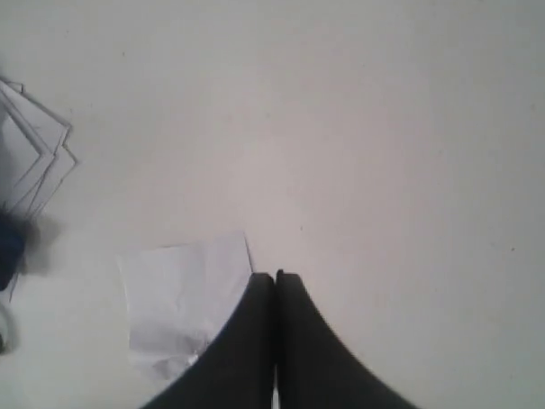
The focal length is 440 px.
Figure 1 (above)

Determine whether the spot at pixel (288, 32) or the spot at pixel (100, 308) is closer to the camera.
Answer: The spot at pixel (288, 32).
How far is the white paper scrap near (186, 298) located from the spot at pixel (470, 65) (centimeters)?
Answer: ~24.2 cm.
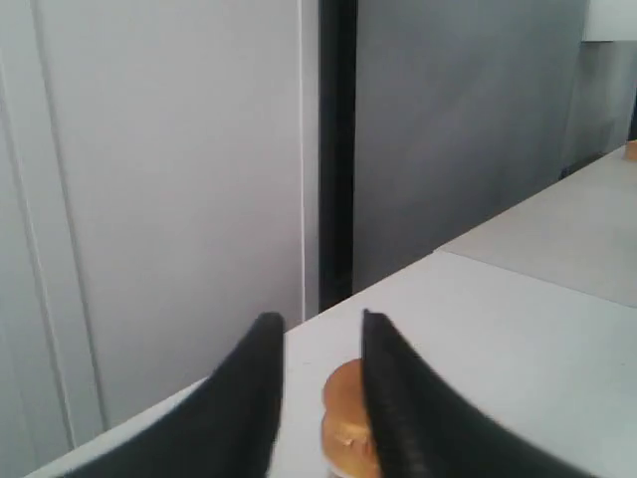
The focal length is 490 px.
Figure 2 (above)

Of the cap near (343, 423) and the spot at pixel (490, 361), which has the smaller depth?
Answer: The cap near (343, 423).
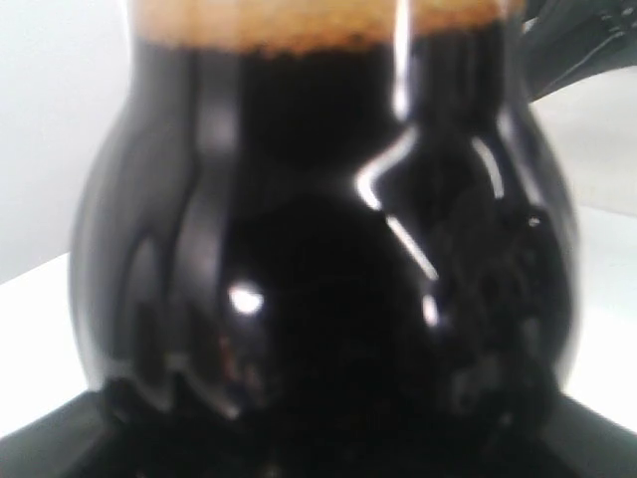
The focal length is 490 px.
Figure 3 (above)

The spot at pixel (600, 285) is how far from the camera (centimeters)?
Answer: ~47.6 cm.
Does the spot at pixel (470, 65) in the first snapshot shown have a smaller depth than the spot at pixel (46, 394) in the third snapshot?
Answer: Yes.
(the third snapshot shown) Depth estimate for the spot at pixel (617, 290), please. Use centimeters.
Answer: ~46.8 cm.
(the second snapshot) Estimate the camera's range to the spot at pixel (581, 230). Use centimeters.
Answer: ~98.2 cm.
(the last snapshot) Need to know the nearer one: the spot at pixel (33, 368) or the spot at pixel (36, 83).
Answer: The spot at pixel (33, 368).
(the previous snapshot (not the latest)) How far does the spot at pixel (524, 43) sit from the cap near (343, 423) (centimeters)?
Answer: ~162.0 cm.
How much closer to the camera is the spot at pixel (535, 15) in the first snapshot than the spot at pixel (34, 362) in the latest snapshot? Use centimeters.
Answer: 17.5 cm.
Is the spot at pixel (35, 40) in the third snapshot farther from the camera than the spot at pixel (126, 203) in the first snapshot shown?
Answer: Yes.
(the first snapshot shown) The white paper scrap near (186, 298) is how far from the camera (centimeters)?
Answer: ~32.7 cm.
